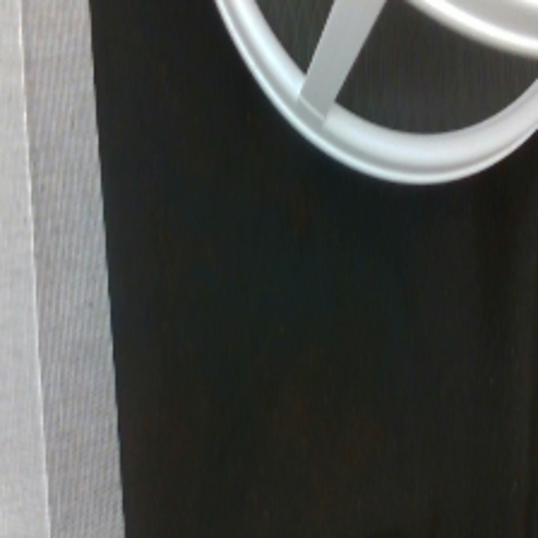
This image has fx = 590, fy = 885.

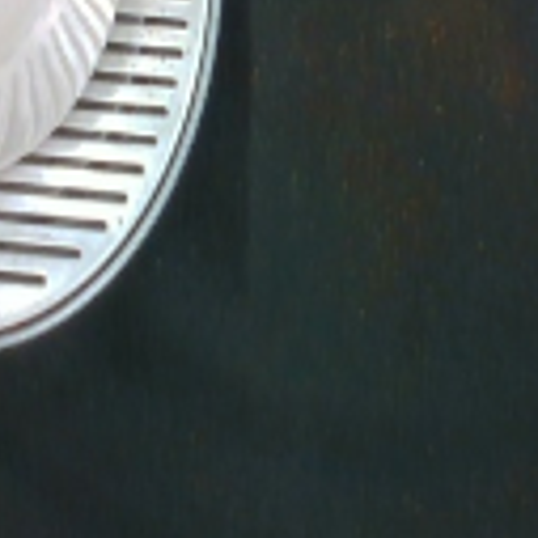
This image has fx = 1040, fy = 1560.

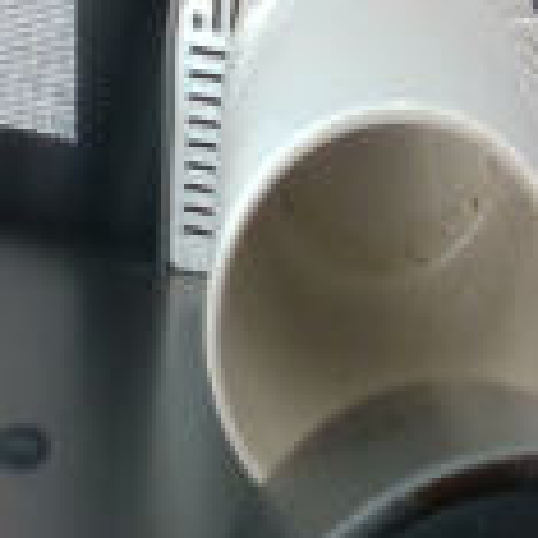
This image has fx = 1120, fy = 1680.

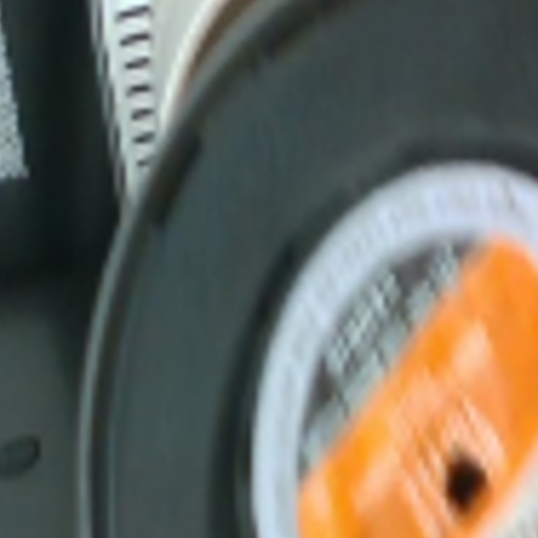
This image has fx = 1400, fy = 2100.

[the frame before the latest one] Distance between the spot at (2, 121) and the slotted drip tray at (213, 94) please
8.2 centimeters
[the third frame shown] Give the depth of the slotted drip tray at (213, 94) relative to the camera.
36.3 centimeters, roughly.
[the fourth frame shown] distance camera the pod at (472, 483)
The depth is 17.1 centimeters.
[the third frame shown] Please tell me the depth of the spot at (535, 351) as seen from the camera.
Around 30.5 centimeters.
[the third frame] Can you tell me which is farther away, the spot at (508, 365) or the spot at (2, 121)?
The spot at (2, 121).
